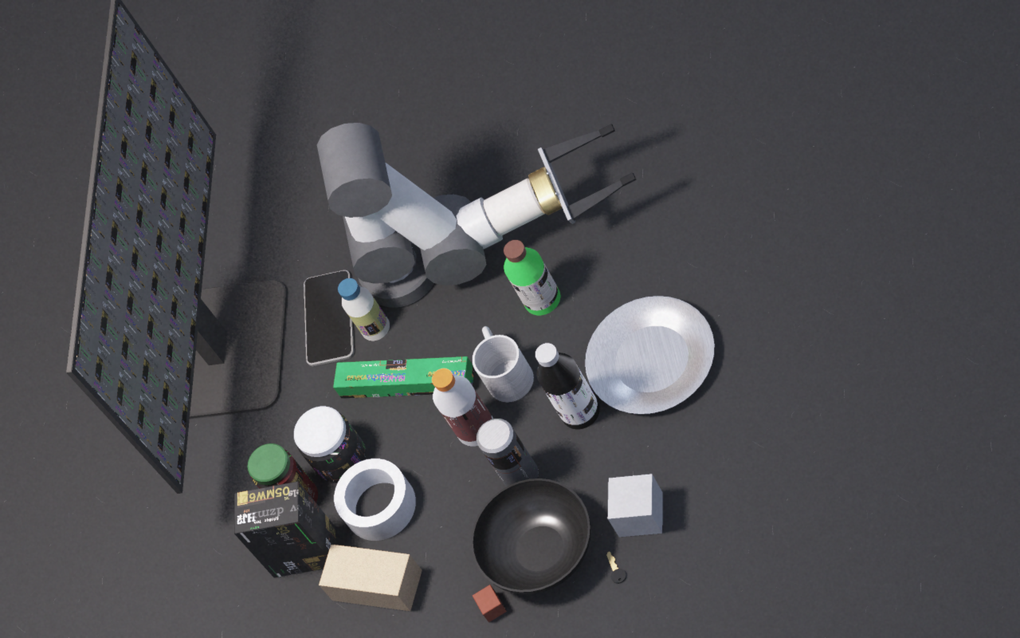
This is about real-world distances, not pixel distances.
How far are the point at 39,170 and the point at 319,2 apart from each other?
527mm

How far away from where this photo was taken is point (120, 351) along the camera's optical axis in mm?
3696

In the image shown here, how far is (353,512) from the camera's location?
153.31 inches

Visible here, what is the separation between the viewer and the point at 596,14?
4.214 meters

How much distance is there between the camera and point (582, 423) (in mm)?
3851

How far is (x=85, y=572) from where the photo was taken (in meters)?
3.992

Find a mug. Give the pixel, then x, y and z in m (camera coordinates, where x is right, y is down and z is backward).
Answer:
(502, 367), at (-0.011, 0.070, -3.949)

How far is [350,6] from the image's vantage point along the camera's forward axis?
14.321 ft

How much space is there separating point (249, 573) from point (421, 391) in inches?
14.17

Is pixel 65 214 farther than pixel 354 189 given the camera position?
Yes

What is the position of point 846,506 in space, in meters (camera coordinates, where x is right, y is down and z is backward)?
(0.457, 0.255, -3.687)

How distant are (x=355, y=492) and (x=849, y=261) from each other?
2.557ft

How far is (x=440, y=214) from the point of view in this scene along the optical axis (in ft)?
12.898

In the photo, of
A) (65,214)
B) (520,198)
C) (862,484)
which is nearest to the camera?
(862,484)

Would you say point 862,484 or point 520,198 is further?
point 520,198

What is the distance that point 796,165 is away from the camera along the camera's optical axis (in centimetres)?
397.4

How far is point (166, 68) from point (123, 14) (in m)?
0.155

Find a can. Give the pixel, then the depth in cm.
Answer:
(506,452), 374.3 cm

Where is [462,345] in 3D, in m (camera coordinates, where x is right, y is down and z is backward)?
(-0.070, 0.039, -3.992)
